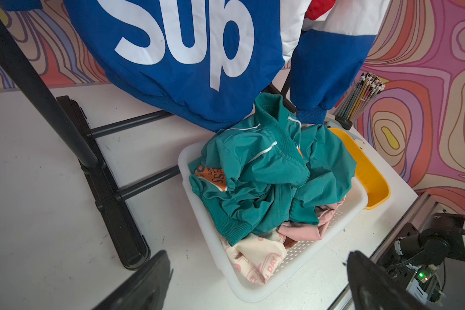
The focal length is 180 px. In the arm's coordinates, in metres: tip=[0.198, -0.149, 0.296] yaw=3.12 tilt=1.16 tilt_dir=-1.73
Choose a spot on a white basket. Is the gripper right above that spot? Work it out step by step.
White basket: pixel (250, 292)
Spot straight below the gripper: (205, 295)
Gap right in the image ≈ 0.050 m
Gap up in the image ≈ -0.001 m
Image right, in the arm's axes = (cos(yaw), sin(yaw)) = (cos(3.12), sin(3.12)) = (-1.000, 0.022)
Image up, in the arm's axes = (-sin(yaw), cos(yaw)) = (-0.022, -1.000)
Move = gap right × image right + gap up × image up = 0.050 × (-1.000, 0.022) + (-0.001) × (-0.022, -1.000) = (-0.050, 0.002) m
Goal = tip + move = (0.198, -0.149) + (-0.050, 0.002) = (0.148, -0.147) m
Distance to move = √((-0.050)² + 0.002²) = 0.050 m
Lined up (within 0.02 m)? 0.050 ≥ 0.02, so no
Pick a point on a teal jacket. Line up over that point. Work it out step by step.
Teal jacket: pixel (268, 170)
Spot straight below the gripper: (205, 295)
Gap right in the image ≈ 0.056 m
Gap up in the image ≈ 0.139 m
Image right, in the arm's axes = (cos(yaw), sin(yaw)) = (cos(3.12), sin(3.12)) = (-1.000, 0.022)
Image up, in the arm's axes = (-sin(yaw), cos(yaw)) = (-0.022, -1.000)
Move = gap right × image right + gap up × image up = 0.056 × (-1.000, 0.022) + 0.139 × (-0.022, -1.000) = (-0.059, -0.138) m
Goal = tip + move = (0.198, -0.149) + (-0.059, -0.138) = (0.139, -0.287) m
Distance to move = √((-0.059)² + (-0.138)²) = 0.150 m
Lined up already (within 0.02 m)? 0.150 ≥ 0.02, so no
